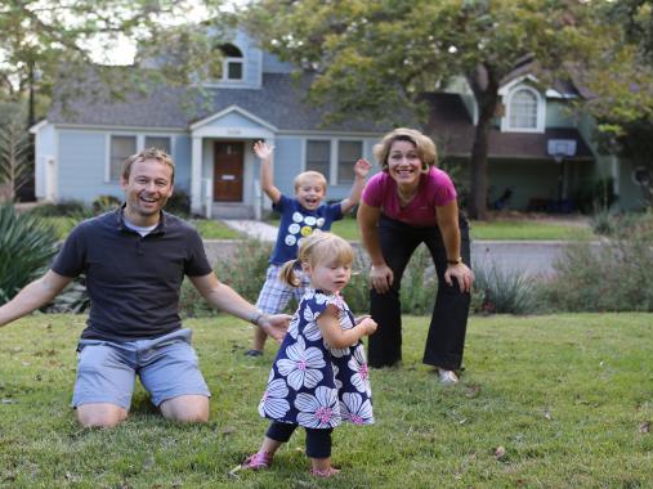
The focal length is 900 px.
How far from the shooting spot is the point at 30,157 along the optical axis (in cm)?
3933

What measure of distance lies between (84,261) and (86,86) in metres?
22.4

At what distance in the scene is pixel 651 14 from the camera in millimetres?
12988

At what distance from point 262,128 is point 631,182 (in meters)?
15.2

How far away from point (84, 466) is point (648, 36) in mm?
11622

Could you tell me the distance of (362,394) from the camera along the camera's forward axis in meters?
4.18

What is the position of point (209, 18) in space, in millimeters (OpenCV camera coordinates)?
(-2704, -5214, 20785)

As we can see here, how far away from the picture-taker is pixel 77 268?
511cm

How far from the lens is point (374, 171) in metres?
29.7

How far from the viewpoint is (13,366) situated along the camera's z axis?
6461 mm

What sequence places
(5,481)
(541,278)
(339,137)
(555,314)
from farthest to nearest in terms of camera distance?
(339,137) > (541,278) > (555,314) > (5,481)

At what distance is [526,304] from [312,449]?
6979 mm

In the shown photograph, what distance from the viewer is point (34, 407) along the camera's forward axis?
5.34 metres

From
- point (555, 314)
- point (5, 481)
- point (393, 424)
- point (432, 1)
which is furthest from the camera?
point (432, 1)

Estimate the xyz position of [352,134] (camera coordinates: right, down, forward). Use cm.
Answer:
(88, -376, 3079)

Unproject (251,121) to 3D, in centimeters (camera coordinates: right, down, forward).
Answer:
(-244, -402, 2943)

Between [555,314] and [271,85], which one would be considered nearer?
[555,314]

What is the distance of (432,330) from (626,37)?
30.2 feet

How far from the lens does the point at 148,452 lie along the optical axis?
442cm

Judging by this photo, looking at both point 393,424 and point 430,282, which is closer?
point 393,424

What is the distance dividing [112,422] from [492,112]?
25345 mm

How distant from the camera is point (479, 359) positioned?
23.2ft
